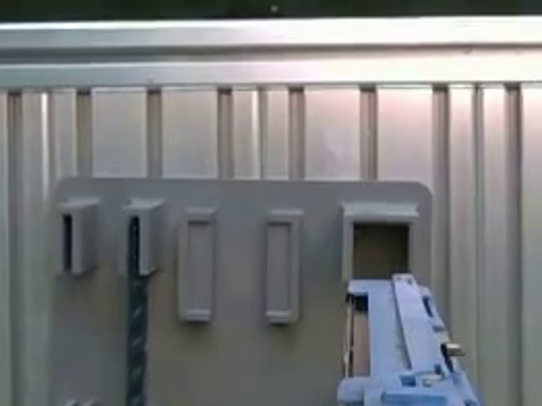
[INFO] point (425, 264) range from camera: 0.439 m
[INFO] point (526, 322) camera distance: 0.445 m
[INFO] point (414, 148) z distance from camera: 0.444 m
[INFO] point (472, 139) depth from viewpoint: 0.440 m
